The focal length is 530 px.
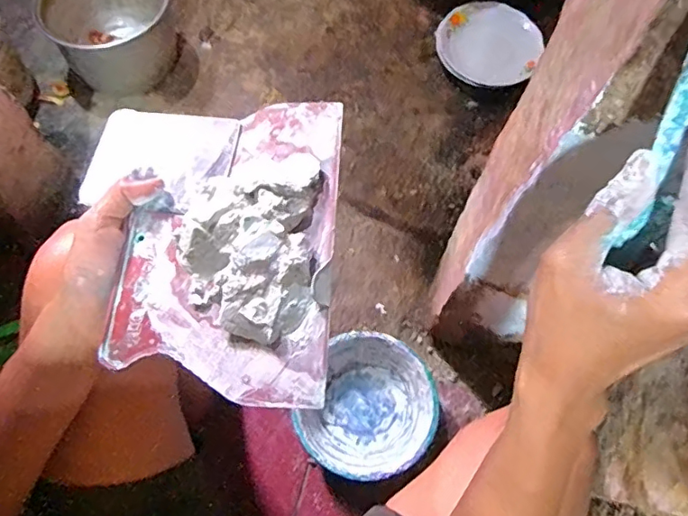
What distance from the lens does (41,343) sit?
35.5 centimetres

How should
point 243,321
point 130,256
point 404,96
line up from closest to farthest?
1. point 243,321
2. point 130,256
3. point 404,96

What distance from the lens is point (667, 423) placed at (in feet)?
1.604

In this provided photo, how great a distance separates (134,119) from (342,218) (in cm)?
59.3

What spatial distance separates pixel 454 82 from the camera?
1124 mm

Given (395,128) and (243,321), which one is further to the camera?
(395,128)

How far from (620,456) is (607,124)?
0.400 metres

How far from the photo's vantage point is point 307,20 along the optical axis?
121.6cm

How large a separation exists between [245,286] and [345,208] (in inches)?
26.35

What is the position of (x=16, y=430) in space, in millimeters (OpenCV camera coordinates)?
(-224, 118, 358)

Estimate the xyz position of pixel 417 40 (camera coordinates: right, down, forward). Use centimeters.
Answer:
(16.3, -48.3, 118.8)

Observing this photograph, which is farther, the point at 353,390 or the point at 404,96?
the point at 404,96

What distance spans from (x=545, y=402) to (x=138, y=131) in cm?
32.6

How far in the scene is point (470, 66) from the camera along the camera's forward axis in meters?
1.109

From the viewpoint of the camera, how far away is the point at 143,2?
113.4 cm

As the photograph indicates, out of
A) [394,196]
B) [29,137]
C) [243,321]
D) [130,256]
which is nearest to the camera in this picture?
[243,321]

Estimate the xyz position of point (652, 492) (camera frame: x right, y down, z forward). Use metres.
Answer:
(0.275, 0.210, 0.487)

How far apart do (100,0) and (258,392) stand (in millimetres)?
1076

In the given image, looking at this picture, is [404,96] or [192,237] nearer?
[192,237]

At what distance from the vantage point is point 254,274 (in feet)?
1.060

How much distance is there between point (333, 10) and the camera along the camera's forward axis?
122.5 cm

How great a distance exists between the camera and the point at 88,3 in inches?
41.94

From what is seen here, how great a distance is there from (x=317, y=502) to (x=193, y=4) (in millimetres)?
1057
